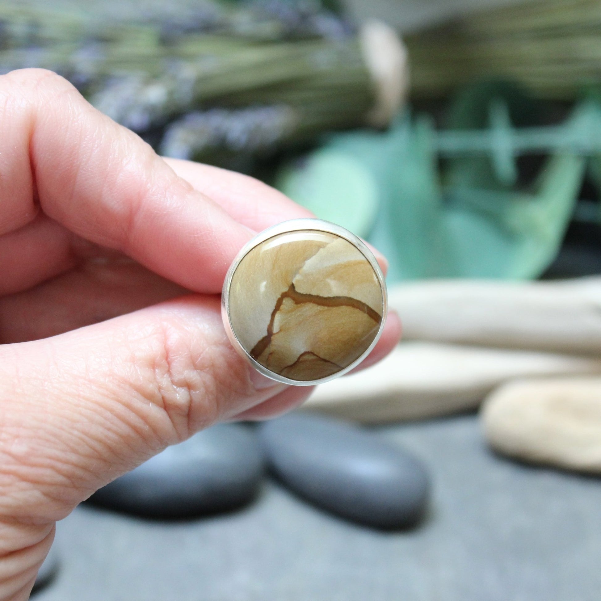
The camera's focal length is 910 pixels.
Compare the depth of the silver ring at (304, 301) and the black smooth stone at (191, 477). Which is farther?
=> I think the black smooth stone.
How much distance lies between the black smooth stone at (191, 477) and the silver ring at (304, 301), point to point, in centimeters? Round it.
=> approx 8 cm
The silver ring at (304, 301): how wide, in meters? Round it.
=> About 0.02 m, judging by the image.
